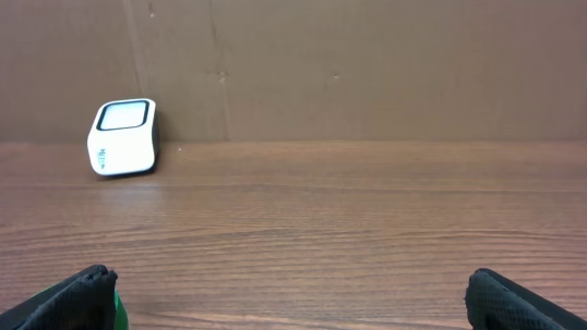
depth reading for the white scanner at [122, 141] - 50.8 centimeters
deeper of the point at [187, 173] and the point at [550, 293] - the point at [187, 173]
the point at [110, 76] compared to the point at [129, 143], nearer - the point at [129, 143]
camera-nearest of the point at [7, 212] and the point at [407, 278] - the point at [407, 278]
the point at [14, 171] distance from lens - 56.9 centimeters
